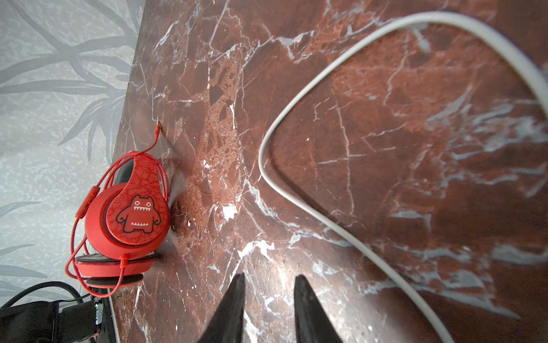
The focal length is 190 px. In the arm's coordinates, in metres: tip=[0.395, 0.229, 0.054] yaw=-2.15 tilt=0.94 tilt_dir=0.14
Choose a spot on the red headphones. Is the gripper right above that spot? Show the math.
Red headphones: pixel (126, 213)
Going straight down, the gripper lands at: (309, 264)
Error right in the picture ≈ -0.187 m
Error up in the picture ≈ 0.030 m
Picture right, in the arm's axes = (cos(yaw), sin(yaw)) = (cos(-2.15), sin(-2.15)) = (-0.547, -0.837)
Picture up, in the arm's axes = (-sin(yaw), cos(yaw)) = (0.837, -0.547)
Move = error right × picture right + error up × picture up = -0.187 × (-0.547, -0.837) + 0.030 × (0.837, -0.547) = (0.127, 0.140) m
Goal = tip + move = (0.395, 0.229) + (0.127, 0.140) = (0.522, 0.369) m
Distance to move = √(0.127² + 0.140²) = 0.189 m
Lined up (within 0.02 m)? 0.189 ≥ 0.02, so no
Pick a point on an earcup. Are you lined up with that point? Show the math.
Earcup: pixel (96, 266)
Going straight down, the gripper lands at: (309, 264)
Error right in the picture ≈ -0.225 m
Error up in the picture ≈ -0.023 m
Picture right, in the arm's axes = (cos(yaw), sin(yaw)) = (cos(-2.15), sin(-2.15)) = (-0.547, -0.837)
Picture up, in the arm's axes = (-sin(yaw), cos(yaw)) = (0.837, -0.547)
Move = error right × picture right + error up × picture up = -0.225 × (-0.547, -0.837) + (-0.023) × (0.837, -0.547) = (0.104, 0.201) m
Goal = tip + move = (0.395, 0.229) + (0.104, 0.201) = (0.499, 0.430) m
Distance to move = √(0.104² + 0.201²) = 0.226 m
Lined up (within 0.02 m)? 0.226 ≥ 0.02, so no
